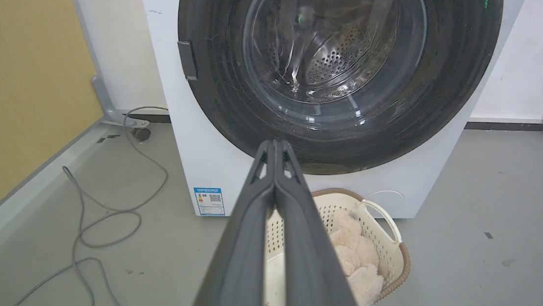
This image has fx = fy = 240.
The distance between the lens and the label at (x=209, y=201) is 636 mm.
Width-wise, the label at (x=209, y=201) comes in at 71 mm.
